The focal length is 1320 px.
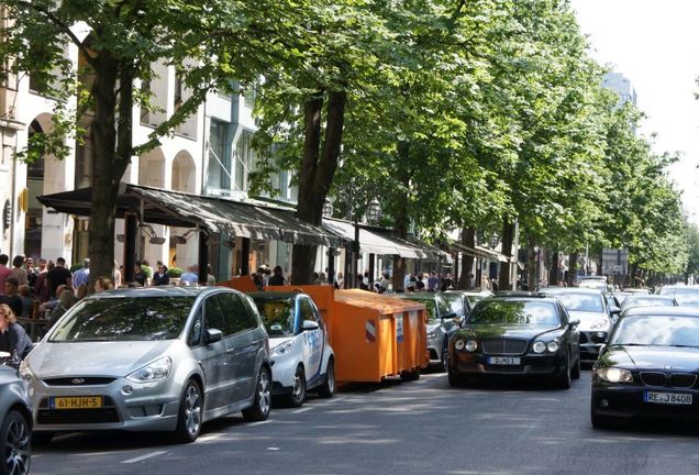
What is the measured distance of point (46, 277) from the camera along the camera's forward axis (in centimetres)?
2628

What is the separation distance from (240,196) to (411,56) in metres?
28.5

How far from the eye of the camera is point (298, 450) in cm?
1312

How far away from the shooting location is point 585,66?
186 feet

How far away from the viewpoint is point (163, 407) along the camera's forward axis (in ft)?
43.5

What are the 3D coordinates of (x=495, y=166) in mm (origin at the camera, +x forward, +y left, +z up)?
(41719, -4593, 2236)

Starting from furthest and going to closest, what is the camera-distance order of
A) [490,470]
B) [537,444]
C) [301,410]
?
[301,410]
[537,444]
[490,470]

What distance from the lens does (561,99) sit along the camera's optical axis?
47.9 meters

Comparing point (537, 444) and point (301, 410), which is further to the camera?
point (301, 410)

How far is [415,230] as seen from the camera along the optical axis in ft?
150

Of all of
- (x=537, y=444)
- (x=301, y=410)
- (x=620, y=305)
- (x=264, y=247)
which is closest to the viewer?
(x=537, y=444)

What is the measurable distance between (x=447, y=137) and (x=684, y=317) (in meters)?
13.5

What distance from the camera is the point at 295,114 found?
3500 centimetres

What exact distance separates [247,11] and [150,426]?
8.11m

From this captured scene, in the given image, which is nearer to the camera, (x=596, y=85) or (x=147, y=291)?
(x=147, y=291)

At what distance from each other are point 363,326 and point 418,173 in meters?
18.0

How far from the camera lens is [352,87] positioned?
872 inches

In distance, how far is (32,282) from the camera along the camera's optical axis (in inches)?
1217

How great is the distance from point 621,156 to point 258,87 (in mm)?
53808

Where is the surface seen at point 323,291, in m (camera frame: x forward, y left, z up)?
(21.06, 0.41, -0.87)

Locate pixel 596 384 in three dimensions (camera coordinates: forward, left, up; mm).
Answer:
(15391, -2871, -1707)

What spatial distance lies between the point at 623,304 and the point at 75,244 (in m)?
16.0

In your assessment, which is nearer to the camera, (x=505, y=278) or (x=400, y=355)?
(x=400, y=355)
